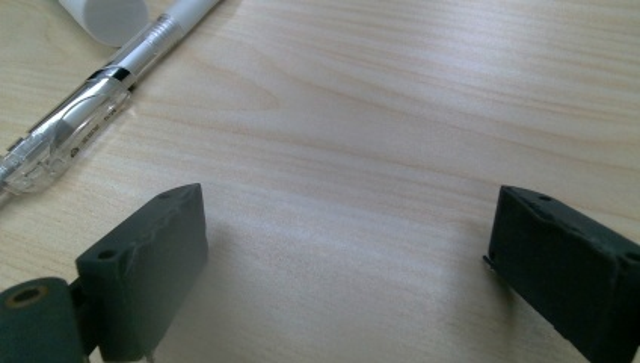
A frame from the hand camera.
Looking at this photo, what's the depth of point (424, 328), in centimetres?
9.1 cm.
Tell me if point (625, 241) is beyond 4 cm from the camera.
Yes.
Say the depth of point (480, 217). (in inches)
4.2 in.
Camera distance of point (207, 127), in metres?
0.122 m.
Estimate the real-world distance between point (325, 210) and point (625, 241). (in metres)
0.072 m.
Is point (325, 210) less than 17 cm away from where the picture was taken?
Yes.
